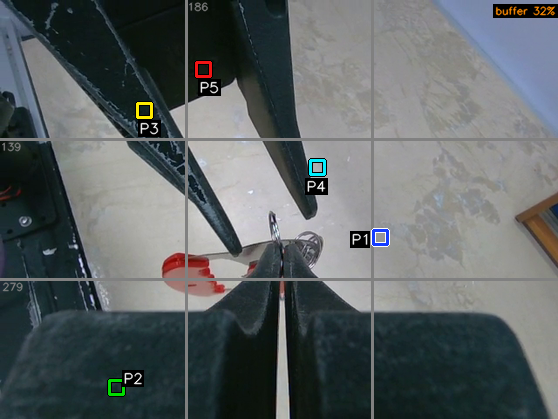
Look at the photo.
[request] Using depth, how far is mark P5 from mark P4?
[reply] Around 36 cm.
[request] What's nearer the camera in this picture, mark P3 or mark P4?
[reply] It's mark P3.
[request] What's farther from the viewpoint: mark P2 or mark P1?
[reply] Probably mark P1.
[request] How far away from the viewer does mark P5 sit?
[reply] It's 15 cm away.
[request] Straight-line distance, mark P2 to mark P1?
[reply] The distance is about 45 cm.
